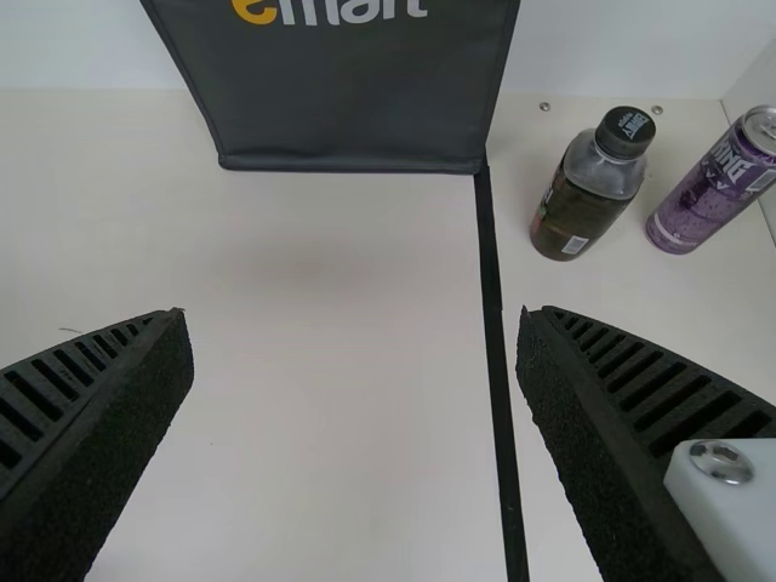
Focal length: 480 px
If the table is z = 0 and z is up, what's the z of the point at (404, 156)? 0.8 inches
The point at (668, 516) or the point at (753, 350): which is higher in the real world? the point at (668, 516)
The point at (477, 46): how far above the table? 6.3 inches
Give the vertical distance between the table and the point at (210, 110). 3.2 inches
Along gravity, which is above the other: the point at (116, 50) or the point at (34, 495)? the point at (34, 495)
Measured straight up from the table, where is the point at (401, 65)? 5.6 inches
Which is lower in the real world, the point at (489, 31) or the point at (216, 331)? the point at (216, 331)
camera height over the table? 17.1 inches
